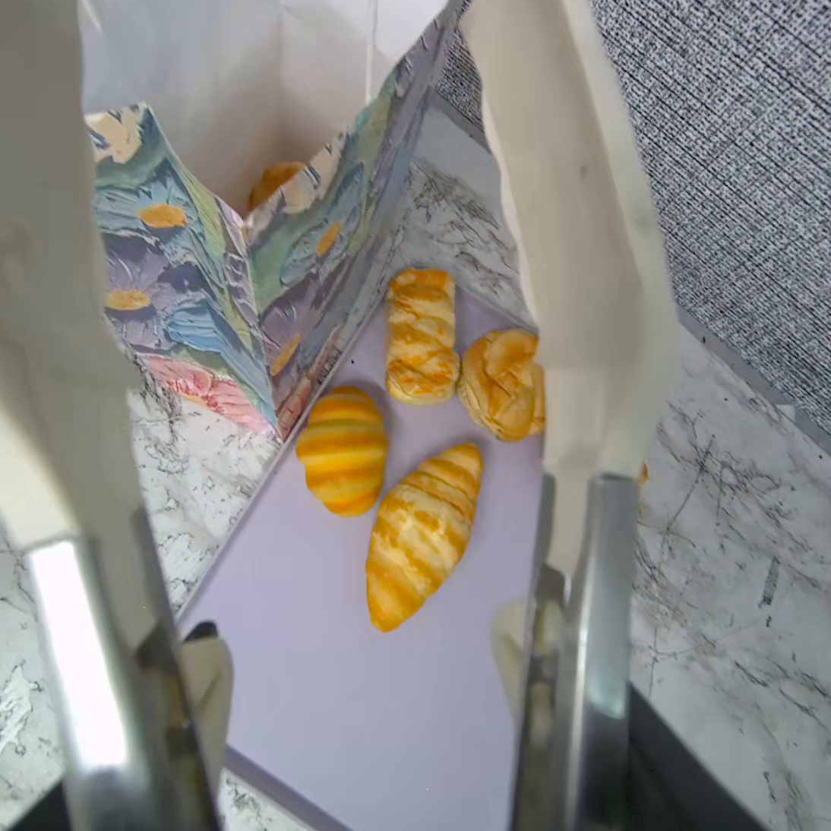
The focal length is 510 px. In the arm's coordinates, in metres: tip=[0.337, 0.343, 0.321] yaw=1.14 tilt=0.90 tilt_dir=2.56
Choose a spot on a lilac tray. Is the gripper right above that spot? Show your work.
Lilac tray: pixel (355, 674)
Spot straight below the gripper: (305, 614)
Offset right in the image ≈ 0.037 m
Offset up in the image ≈ -0.036 m
Image right, in the arm's axes = (cos(yaw), sin(yaw)) = (cos(1.14), sin(1.14)) = (0.418, 0.909)
Image up, in the arm's axes = (-sin(yaw), cos(yaw)) = (-0.909, 0.418)
Move = offset right × image right + offset up × image up = 0.037 × (0.418, 0.909) + (-0.036) × (-0.909, 0.418) = (0.048, 0.019) m
Goal = tip + move = (0.337, 0.343) + (0.048, 0.019) = (0.385, 0.362) m
Distance to move = √(0.048² + 0.019²) = 0.052 m
Lined up (within 0.02 m)? 0.052 ≥ 0.02, so no
